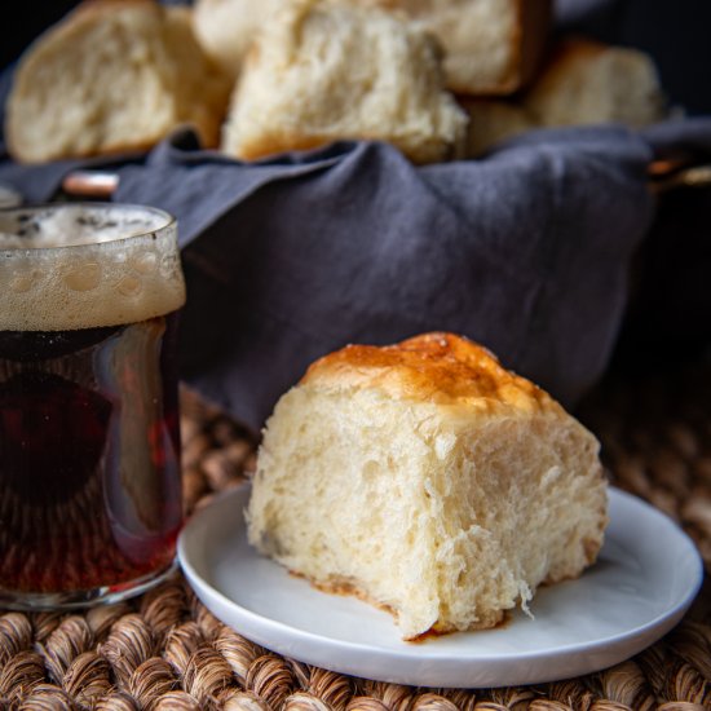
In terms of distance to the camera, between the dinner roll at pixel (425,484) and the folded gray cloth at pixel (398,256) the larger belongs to the folded gray cloth.
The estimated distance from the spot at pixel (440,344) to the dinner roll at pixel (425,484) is 6.4 cm.
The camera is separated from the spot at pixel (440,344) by 48.3 cm.
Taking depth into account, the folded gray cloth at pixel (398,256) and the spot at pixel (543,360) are 7.3 cm apart.
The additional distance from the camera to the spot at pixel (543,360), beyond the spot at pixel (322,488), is 10.5 cm.
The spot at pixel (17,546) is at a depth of 46.4 cm.
